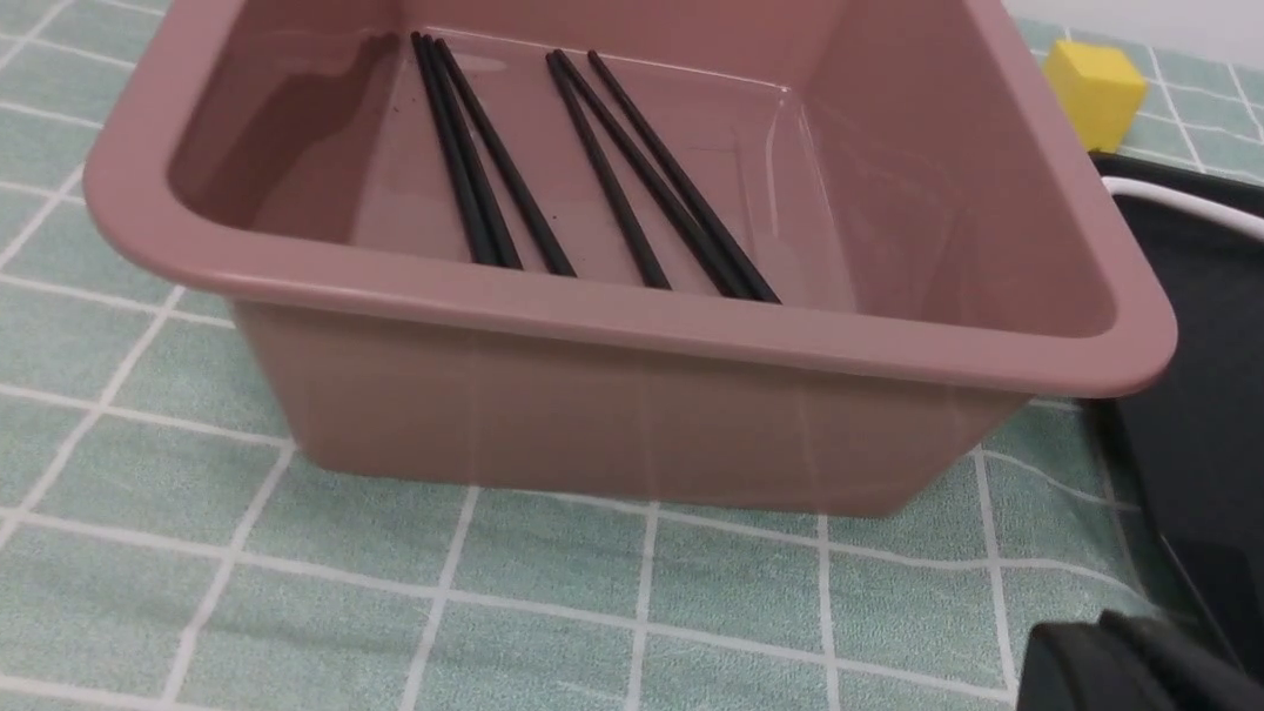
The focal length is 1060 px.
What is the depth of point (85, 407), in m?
0.269
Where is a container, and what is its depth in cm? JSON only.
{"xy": [854, 115], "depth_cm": 41.0}
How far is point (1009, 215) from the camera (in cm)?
29.5
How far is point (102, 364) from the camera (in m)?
0.280
